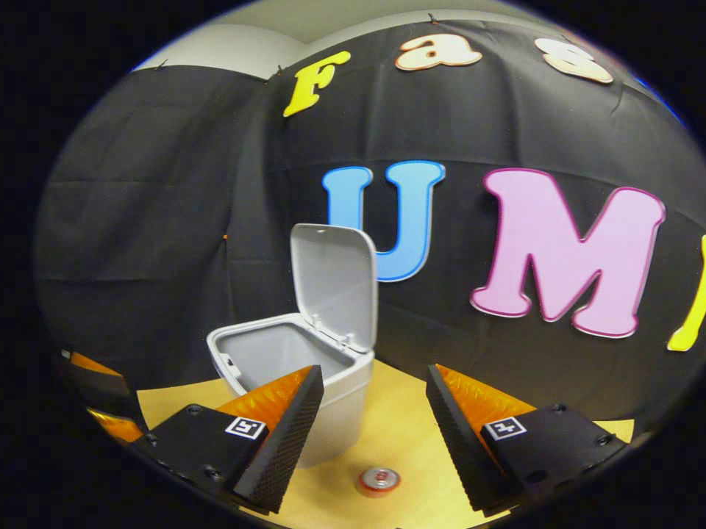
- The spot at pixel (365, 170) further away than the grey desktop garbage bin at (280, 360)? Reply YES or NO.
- YES
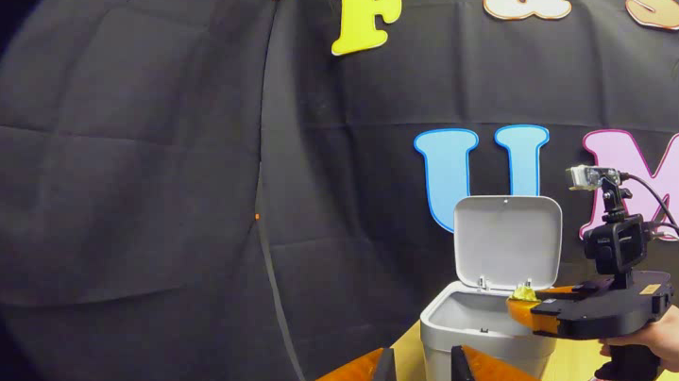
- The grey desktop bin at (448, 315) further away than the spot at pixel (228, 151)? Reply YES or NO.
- NO
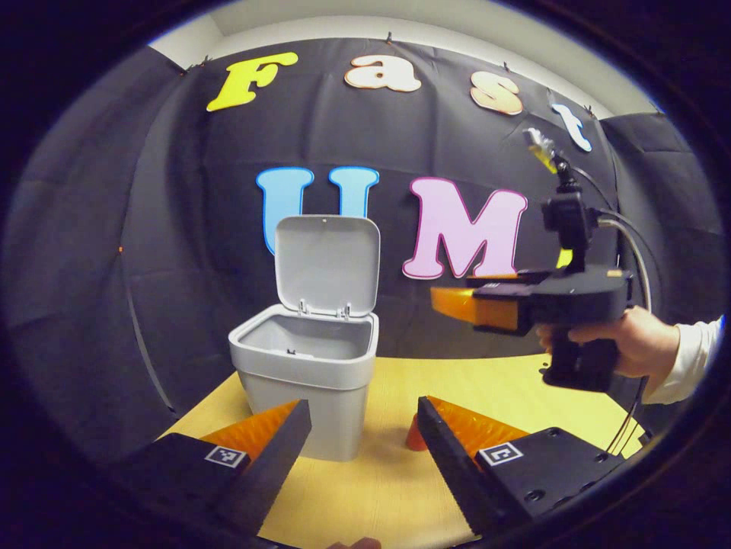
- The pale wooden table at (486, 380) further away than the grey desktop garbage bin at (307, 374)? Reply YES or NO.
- YES
